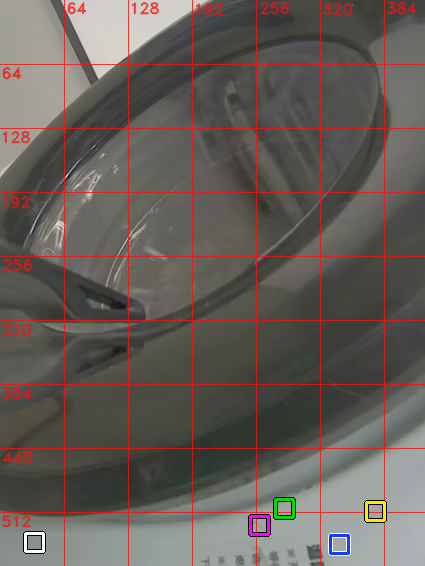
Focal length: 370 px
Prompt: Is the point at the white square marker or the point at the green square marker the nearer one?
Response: the point at the green square marker

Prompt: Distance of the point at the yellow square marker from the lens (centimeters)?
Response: ~9.6 cm

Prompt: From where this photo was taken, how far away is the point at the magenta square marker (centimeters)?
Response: ~10.0 cm

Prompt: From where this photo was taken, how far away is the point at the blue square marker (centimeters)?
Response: ~9.5 cm

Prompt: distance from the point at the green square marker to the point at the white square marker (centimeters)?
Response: ~10.4 cm

